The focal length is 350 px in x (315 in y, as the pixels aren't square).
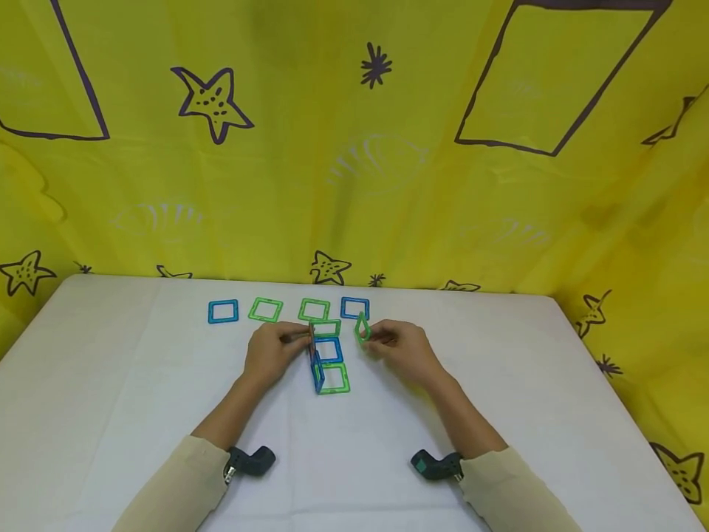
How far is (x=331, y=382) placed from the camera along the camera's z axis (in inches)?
21.92

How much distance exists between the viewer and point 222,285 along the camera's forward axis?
0.682 metres

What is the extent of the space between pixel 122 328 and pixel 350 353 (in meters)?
0.408

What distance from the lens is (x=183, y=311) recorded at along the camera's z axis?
61.8 centimetres

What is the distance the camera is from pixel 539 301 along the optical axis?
2.482 ft

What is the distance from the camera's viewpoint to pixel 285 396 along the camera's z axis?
1.733ft

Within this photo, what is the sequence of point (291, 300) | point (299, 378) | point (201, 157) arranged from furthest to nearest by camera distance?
point (291, 300) > point (299, 378) > point (201, 157)

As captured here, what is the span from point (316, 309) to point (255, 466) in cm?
30.6

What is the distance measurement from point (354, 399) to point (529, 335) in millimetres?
356

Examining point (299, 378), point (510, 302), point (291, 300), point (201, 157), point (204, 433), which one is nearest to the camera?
point (204, 433)

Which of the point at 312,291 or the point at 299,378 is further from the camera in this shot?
the point at 312,291

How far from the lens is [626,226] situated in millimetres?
634

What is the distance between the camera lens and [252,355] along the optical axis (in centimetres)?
53.1

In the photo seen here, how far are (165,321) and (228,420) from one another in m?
0.257

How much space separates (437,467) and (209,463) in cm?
28.0

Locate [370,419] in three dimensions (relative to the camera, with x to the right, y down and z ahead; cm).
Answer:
(2.2, 25.1, 51.9)

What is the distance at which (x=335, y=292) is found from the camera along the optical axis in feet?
2.320

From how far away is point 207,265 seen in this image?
26.10 inches

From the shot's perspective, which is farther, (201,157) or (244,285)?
(244,285)

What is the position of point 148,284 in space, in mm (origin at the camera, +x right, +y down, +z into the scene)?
(-419, 42, 659)

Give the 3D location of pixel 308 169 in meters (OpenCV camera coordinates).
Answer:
(-0.069, -0.158, 0.514)

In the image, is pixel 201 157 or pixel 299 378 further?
pixel 299 378

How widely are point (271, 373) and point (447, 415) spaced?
0.244 meters
